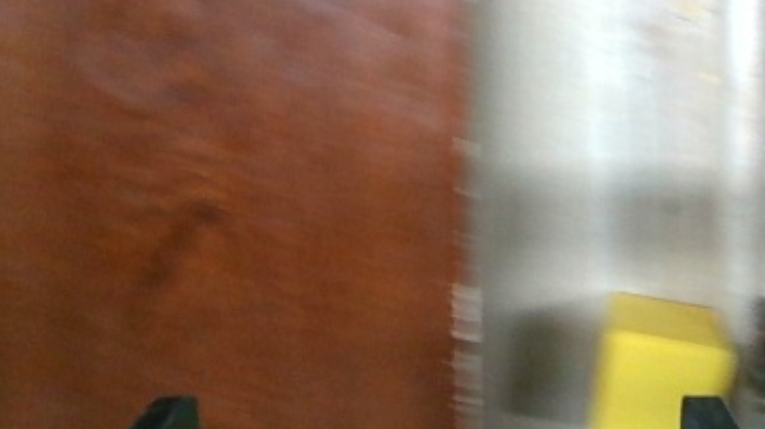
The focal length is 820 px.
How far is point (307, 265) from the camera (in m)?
0.301
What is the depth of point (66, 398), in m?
0.323
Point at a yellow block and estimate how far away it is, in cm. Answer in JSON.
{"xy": [666, 351], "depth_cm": 32.5}
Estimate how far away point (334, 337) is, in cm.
30.3
